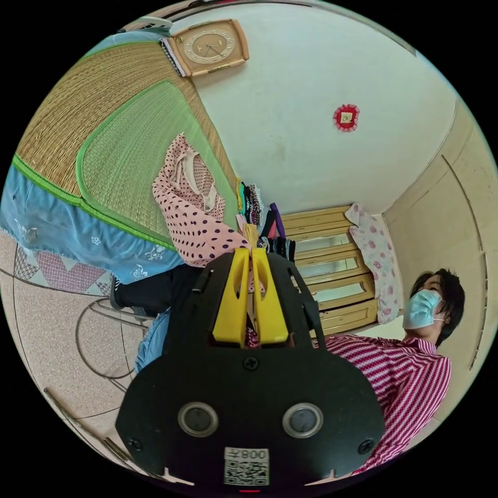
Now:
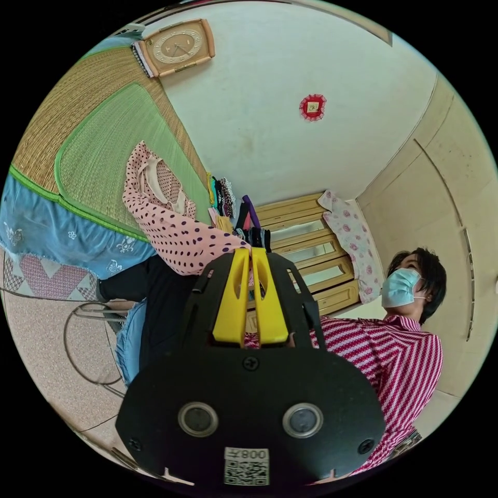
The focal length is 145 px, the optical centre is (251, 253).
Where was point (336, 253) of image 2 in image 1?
[359, 270]
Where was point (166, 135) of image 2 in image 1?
[199, 137]
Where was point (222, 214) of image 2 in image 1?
[249, 221]
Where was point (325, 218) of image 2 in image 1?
[351, 232]
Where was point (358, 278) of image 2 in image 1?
[378, 297]
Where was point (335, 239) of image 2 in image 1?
[359, 255]
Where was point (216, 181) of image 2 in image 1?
[245, 187]
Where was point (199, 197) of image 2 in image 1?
[228, 201]
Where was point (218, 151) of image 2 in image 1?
[249, 156]
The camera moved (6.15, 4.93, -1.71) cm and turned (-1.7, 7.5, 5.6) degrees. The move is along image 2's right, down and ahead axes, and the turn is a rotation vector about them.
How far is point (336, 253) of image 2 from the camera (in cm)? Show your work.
Match in image 1: (359, 270)
Lens distortion: too large to triangulate
Depth by eye ~ 232.9 cm
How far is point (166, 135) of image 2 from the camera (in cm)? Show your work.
Match in image 1: (199, 137)
Lens distortion: too large to triangulate
Depth by eye ~ 66.2 cm
